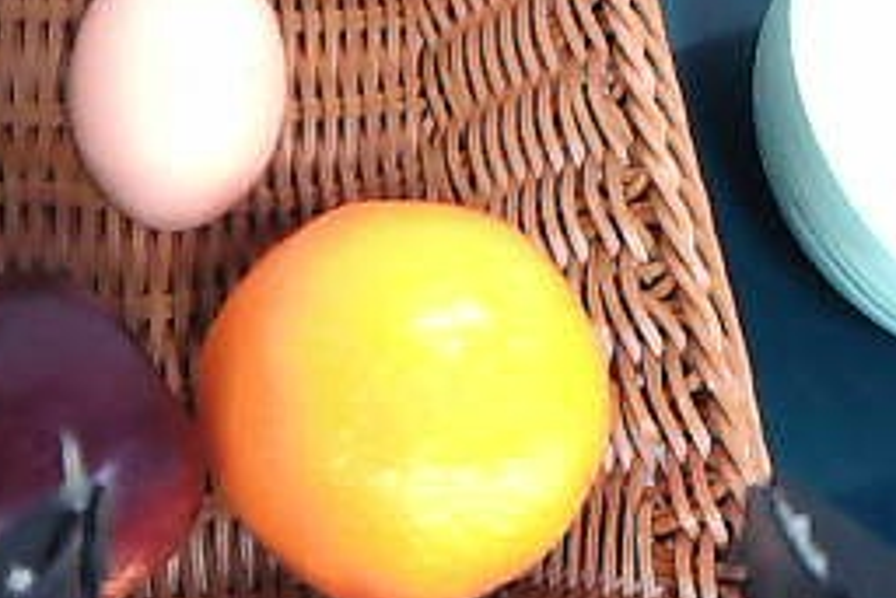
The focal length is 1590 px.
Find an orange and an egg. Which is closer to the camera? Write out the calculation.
Orange: at (407, 396), depth ≈ 27.8 cm
Egg: at (173, 61), depth ≈ 31.2 cm
Depths: 27.8 < 31.2
Closer: orange
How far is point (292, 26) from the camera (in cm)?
37.2
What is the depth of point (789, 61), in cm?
36.4
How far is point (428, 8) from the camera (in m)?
0.381
